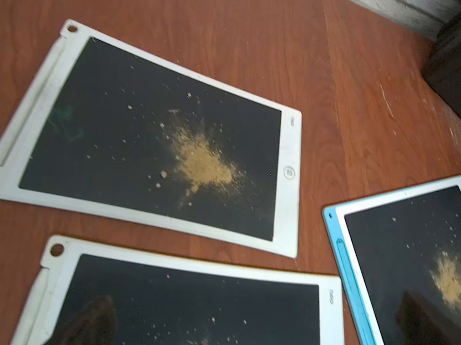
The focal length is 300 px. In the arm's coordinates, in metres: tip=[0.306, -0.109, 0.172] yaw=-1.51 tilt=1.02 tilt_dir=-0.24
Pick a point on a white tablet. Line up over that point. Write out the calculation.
White tablet: pixel (190, 302)
Going straight down, the gripper lands at: (166, 302)
Gap right in the image ≈ 0.018 m
Gap up in the image ≈ 0.000 m
Image right, in the arm's axes = (cos(yaw), sin(yaw)) = (cos(-1.51), sin(-1.51)) = (0.061, -0.998)
Image up, in the arm's axes = (-sin(yaw), cos(yaw)) = (0.998, 0.061)
Move = gap right * image right + gap up * image up = 0.018 * (0.061, -0.998) + 0.000 * (0.998, 0.061) = (0.001, -0.018) m
New position = tip + move = (0.306, -0.109) + (0.001, -0.018) = (0.307, -0.127) m
Length of the move = sqrt(0.001^2 + (-0.018)^2) = 0.018 m
Lined up already (within 0.02 m)? 0.018 < 0.02, so yes
